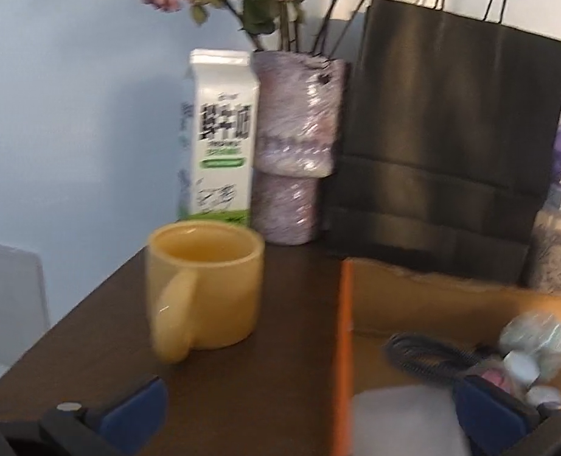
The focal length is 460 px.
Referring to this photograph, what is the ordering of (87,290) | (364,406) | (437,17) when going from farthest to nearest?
(87,290)
(437,17)
(364,406)

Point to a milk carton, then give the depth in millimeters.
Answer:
[221,136], 500 millimeters

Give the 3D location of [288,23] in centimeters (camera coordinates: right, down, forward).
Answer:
(0.6, -23.8, 49.0)

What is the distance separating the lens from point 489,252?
528 mm

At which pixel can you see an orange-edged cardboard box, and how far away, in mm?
(343,336), 265 mm

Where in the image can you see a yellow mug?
(209,288)

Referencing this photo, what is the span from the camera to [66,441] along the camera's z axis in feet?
0.24

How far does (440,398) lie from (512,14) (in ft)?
1.82

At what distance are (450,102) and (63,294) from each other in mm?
774

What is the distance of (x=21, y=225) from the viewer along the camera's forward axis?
0.81 m

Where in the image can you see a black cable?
(428,352)

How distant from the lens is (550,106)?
457 millimetres

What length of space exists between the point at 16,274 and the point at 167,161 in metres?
0.45

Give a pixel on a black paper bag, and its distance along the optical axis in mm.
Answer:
[449,142], 510 mm

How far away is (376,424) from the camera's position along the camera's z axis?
0.746 feet

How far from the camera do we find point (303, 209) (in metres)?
0.58

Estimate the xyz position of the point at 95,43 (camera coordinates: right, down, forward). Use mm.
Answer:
(-310, -311, 671)

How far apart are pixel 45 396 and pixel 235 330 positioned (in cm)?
16.1

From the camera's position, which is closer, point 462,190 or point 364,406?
point 364,406

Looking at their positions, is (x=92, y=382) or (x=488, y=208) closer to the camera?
(x=92, y=382)

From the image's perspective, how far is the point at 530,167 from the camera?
485 millimetres

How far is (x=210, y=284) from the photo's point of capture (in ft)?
1.09
